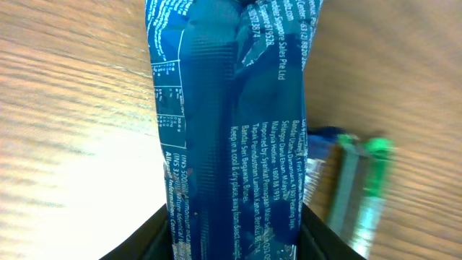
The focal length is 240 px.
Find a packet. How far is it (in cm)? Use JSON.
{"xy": [229, 45], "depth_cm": 5.7}
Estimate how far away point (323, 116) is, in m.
0.158
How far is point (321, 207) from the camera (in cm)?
17.2
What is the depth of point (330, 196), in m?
0.171
